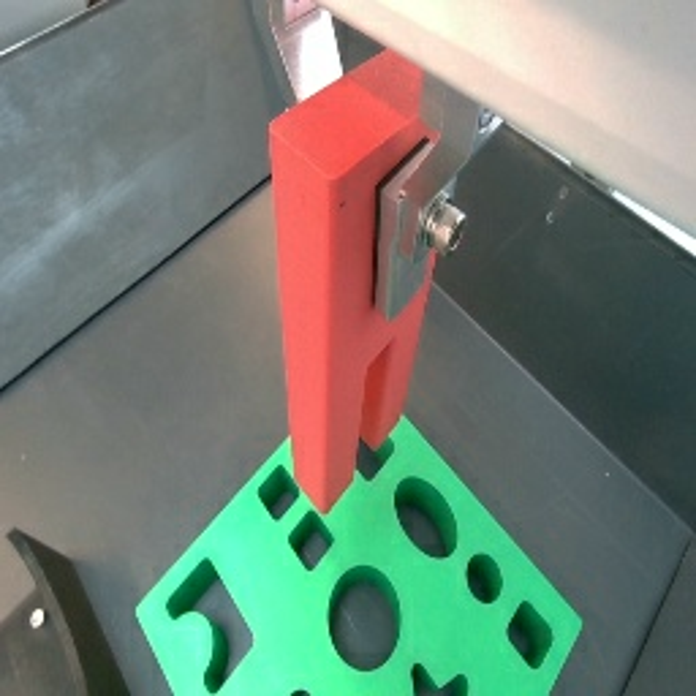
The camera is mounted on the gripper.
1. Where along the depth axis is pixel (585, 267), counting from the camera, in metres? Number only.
0.367
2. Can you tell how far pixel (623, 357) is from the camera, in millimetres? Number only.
367
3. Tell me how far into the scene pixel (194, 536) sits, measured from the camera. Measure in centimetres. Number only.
37.7
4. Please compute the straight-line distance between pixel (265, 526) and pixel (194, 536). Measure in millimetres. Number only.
88
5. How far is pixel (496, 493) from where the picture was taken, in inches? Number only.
15.4
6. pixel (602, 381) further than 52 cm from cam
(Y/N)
N
